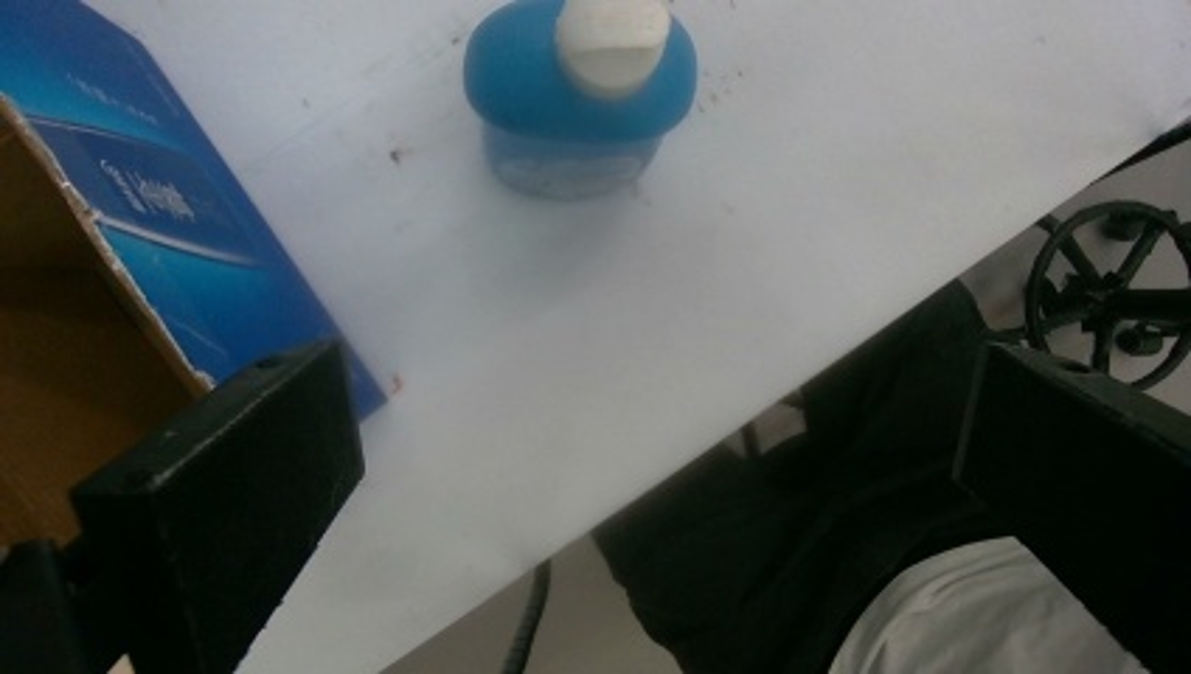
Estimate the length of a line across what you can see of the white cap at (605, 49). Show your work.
True size: about 3.0 cm
Opposite edges: (560, 49), (661, 49)
Size in pixels = 661 - 560 = 101 px
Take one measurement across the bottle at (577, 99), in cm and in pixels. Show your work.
True size: about 7.9 cm
Opposite edges: (470, 99), (692, 99)
Size in pixels = 692 - 470 = 222 px
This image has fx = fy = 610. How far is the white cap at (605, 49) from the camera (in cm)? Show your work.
Distance from the camera = focal length * true size / size in pixels = 610 * 3.0 / 101 = 18.1 cm
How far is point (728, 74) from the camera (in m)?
0.38
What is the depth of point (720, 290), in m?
0.39
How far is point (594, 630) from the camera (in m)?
1.07
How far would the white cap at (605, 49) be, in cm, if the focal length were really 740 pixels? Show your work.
Distance from the camera = focal length * true size / size in pixels = 740 * 3.0 / 101 = 22.0 cm
